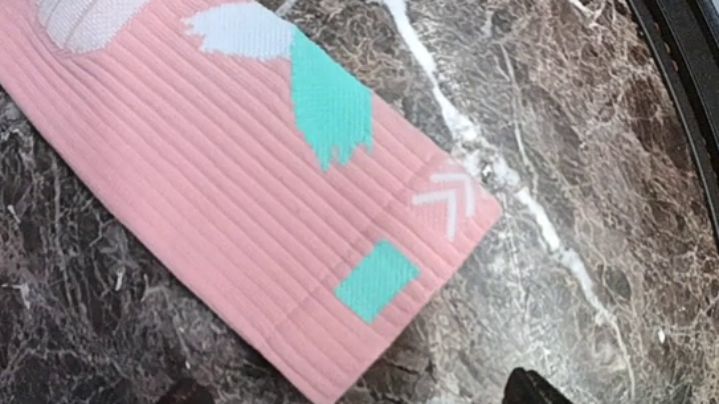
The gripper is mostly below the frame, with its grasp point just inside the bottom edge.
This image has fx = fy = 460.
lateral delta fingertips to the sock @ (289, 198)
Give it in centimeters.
2.0 centimeters to the left
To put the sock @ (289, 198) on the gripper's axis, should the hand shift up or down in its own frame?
up
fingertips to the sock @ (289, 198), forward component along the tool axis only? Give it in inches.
~2.0 inches
